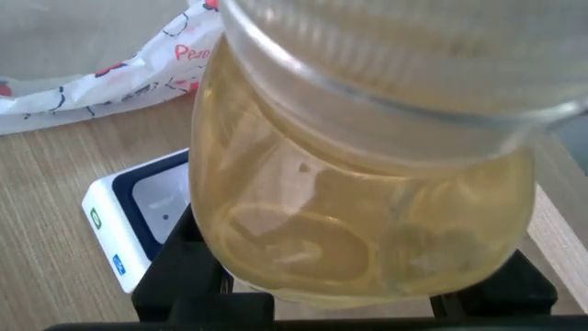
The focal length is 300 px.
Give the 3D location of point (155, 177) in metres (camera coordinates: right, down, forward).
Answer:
(-0.121, 0.012, 0.263)

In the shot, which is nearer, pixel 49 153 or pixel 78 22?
pixel 49 153

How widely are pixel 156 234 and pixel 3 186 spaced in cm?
13.6

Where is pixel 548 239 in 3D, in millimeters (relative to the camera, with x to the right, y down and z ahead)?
(196, 58, 227)

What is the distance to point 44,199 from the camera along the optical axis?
0.848 ft

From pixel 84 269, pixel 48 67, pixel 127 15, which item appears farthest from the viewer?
pixel 127 15

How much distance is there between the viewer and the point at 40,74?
0.298m

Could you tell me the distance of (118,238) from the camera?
9.31 inches

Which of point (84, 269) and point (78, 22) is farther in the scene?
point (78, 22)

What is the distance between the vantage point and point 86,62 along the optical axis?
12.92 inches

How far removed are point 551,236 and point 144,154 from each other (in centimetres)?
38.3

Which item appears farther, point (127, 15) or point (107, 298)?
point (127, 15)

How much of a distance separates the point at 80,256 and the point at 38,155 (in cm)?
10.3

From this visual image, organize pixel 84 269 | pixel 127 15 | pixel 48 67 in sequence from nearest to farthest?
1. pixel 84 269
2. pixel 48 67
3. pixel 127 15

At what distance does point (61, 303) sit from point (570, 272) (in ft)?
1.292

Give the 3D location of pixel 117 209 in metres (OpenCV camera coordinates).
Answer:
(-0.141, 0.036, 0.238)

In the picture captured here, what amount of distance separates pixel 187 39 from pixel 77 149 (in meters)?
0.156

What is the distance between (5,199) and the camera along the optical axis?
9.58 inches

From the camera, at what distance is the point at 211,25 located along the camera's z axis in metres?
0.325

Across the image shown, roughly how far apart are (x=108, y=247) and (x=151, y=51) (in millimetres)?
180

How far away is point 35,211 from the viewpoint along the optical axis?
25.1cm

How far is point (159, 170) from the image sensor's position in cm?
26.7

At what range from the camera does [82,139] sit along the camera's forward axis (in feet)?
0.984
